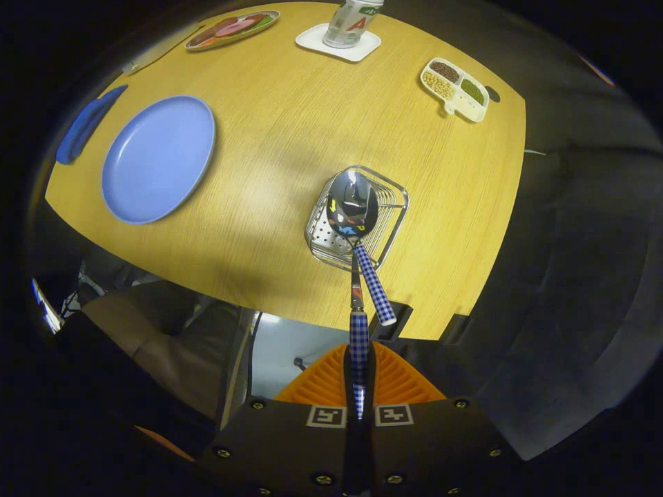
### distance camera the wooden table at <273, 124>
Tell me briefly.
The wooden table at <273, 124> sits about 253 mm away.

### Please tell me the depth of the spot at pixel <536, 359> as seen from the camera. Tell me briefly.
Around 333 mm.

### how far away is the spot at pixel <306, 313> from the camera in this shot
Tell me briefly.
313 mm or so.

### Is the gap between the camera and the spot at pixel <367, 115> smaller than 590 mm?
Yes

